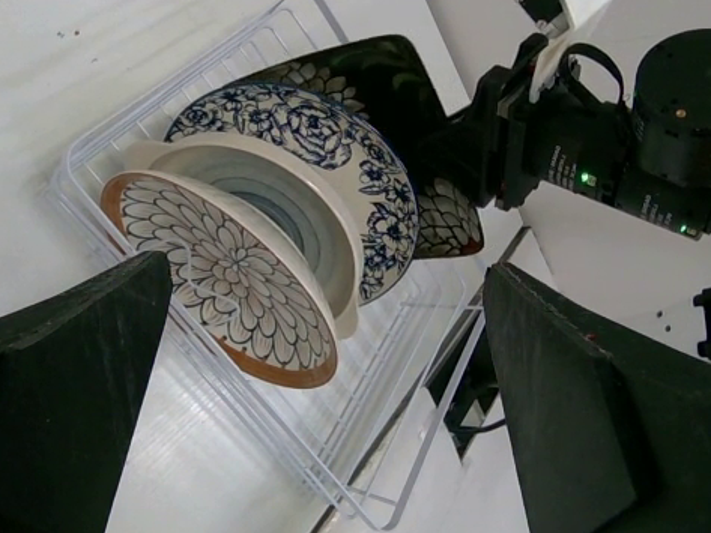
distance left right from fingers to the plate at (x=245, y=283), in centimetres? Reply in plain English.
The left/right gap between the gripper fingers and the plate at (x=245, y=283) measures 7.1 cm to the left.

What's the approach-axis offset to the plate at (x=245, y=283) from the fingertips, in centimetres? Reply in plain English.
In the gripper's forward direction, the gap from the tips to the plate at (x=245, y=283) measures 15.1 cm.

